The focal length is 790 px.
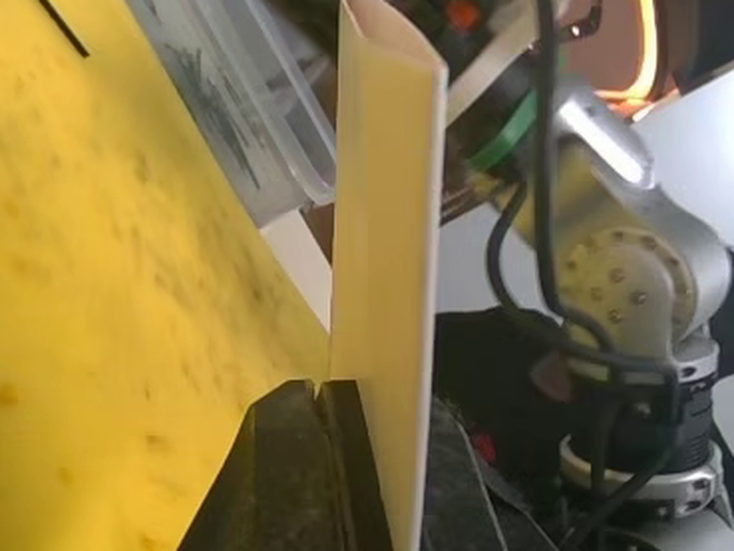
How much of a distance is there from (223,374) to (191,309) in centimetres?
2.7

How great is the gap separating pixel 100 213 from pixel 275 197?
0.666 feet

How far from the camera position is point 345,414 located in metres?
0.076

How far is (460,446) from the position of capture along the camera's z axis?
0.076 meters

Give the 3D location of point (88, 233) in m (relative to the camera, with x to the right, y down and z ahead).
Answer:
(-0.088, -0.013, 0.244)

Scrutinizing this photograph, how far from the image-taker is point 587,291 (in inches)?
12.77

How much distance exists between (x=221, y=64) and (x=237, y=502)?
0.428m

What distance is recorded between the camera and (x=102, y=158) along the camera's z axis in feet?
0.929

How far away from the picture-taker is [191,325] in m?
0.284

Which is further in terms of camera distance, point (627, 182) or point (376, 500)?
point (627, 182)

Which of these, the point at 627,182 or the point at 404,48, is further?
the point at 627,182

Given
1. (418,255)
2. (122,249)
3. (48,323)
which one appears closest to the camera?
(418,255)

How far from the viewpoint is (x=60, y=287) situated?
0.214 m

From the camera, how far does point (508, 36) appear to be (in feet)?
0.932

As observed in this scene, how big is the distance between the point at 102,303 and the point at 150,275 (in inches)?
1.60

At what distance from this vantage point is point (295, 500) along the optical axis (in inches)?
2.62

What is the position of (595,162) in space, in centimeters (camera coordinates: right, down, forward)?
(8.6, -4.2, 31.8)
